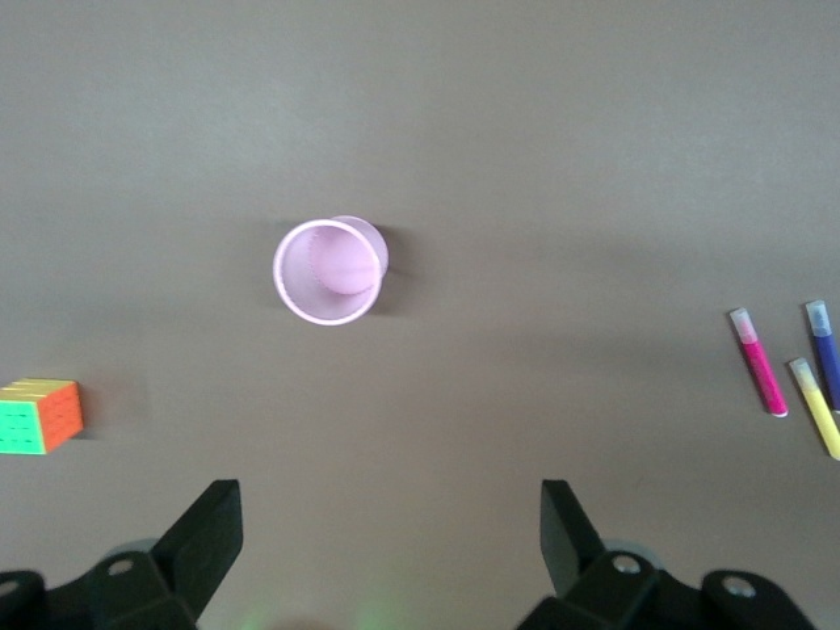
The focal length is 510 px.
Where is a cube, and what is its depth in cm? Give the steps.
Position in the image: (40, 415)
Edge pixels: (42, 379), (42, 453)
Apparent size = 453 − 379 = 74 px
Physical size ≈ 8.2 cm
Distance = focal length × physical size / apparent size = 510 × 8.2 / 74 = 56.5 cm
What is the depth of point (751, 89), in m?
0.47
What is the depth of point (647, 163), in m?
0.49
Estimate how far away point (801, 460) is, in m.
0.56
